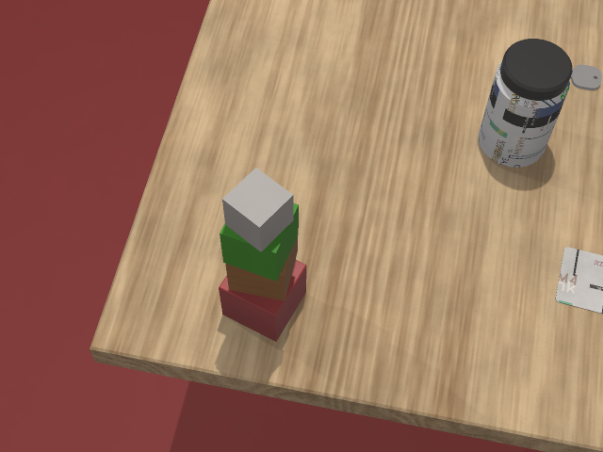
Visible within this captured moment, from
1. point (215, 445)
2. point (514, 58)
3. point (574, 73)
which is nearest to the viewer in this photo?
point (514, 58)

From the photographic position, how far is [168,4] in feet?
6.27

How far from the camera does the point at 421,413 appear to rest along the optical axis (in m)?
0.73

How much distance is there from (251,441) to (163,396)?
15.7 centimetres

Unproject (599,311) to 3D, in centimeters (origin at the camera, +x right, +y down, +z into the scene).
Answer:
(24.3, 7.0, 77.3)

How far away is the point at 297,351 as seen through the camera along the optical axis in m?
0.75

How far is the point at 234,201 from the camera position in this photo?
625 mm

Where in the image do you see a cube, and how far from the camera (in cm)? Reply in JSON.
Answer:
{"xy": [258, 209], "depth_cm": 62.2}

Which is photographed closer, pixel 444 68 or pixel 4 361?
pixel 444 68

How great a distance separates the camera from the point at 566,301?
30.59 inches

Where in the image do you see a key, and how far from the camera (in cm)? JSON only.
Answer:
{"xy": [586, 77], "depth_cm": 89.3}

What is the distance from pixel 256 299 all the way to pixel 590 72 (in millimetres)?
408

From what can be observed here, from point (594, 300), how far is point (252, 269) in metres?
0.29

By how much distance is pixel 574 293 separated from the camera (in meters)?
0.78

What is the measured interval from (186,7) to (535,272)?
1288 millimetres

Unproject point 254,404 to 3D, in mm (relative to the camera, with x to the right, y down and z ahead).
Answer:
(-73, 280, 1484)

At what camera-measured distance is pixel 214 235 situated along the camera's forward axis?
807 millimetres

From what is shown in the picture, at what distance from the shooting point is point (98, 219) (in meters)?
1.65

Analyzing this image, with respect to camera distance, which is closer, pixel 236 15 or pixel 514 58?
pixel 514 58
